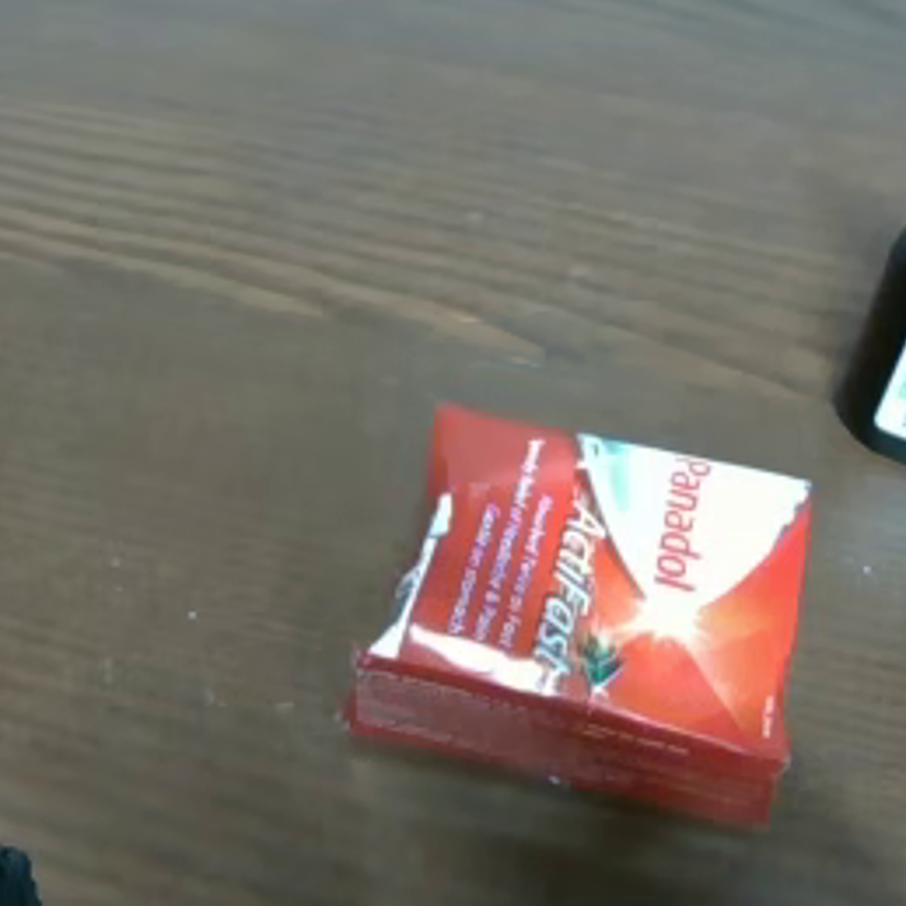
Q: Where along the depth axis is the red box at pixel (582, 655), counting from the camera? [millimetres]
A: It's about 217mm away.
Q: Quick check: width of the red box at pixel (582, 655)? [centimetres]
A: I'd put it at 7.5cm.
